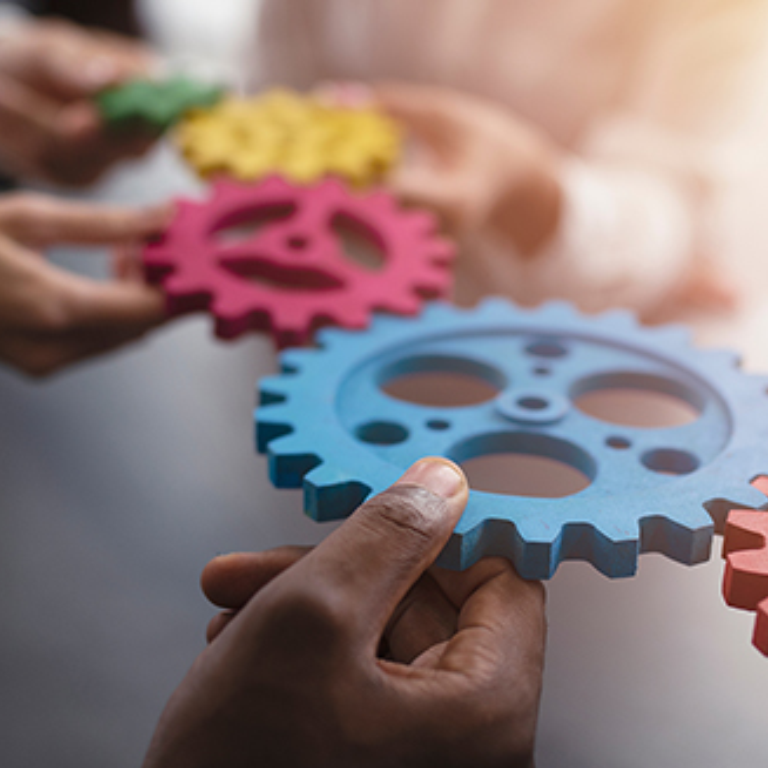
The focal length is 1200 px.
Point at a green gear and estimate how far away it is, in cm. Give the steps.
Position in the image: (156, 102)
Edges: (99, 111), (224, 92)
Apparent size = √((224 - 99)² + (111 - 92)²) = 126 px
True size ≈ 7.5 cm
Distance from the camera = focal length · true size / apparent size = 1200 · 7.5 / 126 = 71.4 cm
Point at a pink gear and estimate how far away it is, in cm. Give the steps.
Position in the image: (297, 259)
Edges: (146, 259), (452, 257)
Apparent size = √((452 - 146)² + (259 - 257)²) = 306 px
True size ≈ 13.5 cm
Distance from the camera = focal length · true size / apparent size = 1200 · 13.5 / 306 = 52.9 cm
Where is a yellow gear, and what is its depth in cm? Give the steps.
Position in the image: (290, 139)
Edges: (179, 135), (400, 142)
Apparent size = √((400 - 179)² + (142 - 135)²) = 221 px
True size ≈ 12.3 cm
Distance from the camera = focal length · true size / apparent size = 1200 · 12.3 / 221 = 66.8 cm
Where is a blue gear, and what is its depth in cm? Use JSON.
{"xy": [536, 421], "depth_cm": 42.6}
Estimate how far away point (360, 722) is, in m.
0.322
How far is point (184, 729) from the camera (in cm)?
32.4
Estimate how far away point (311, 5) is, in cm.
89.1
